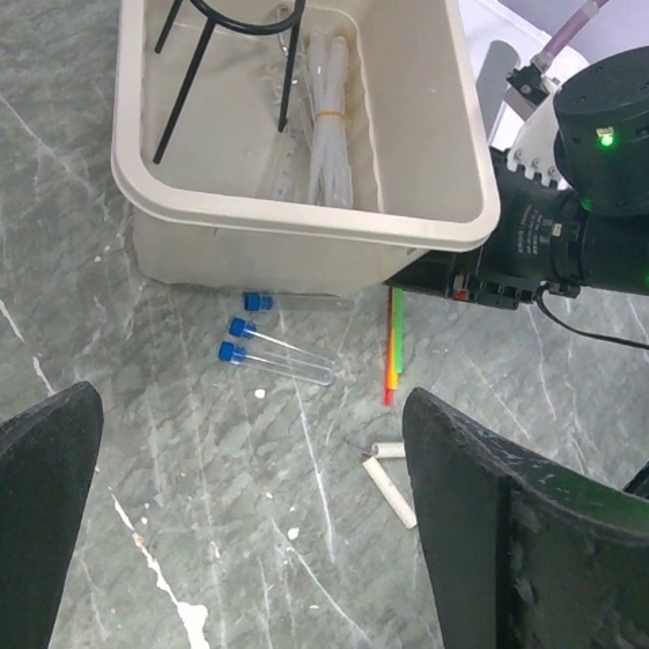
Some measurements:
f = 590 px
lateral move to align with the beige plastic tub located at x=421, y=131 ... 10.5 centimetres right
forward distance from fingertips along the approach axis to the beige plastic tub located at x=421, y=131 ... 27.9 centimetres
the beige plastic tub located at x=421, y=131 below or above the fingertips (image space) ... above
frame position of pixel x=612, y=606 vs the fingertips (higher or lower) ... lower
